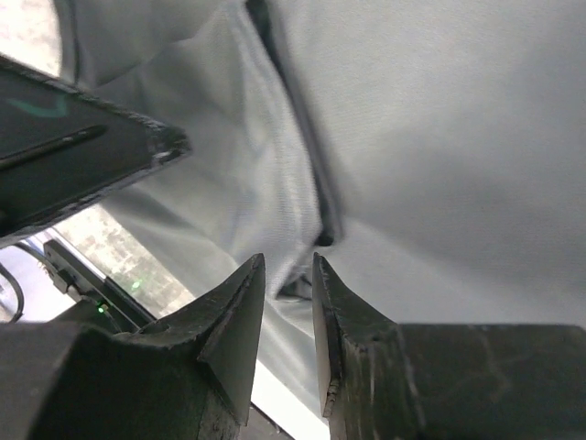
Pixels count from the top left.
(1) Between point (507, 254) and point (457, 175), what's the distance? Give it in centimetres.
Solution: 3.9
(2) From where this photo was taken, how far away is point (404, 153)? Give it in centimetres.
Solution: 14.8
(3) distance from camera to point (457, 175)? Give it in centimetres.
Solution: 14.1
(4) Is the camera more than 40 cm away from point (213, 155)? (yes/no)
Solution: no
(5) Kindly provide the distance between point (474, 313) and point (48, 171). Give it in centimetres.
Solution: 18.6
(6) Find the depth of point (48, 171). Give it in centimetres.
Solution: 12.9
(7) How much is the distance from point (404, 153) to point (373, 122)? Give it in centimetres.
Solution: 1.8
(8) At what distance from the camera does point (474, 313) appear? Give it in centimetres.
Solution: 16.6
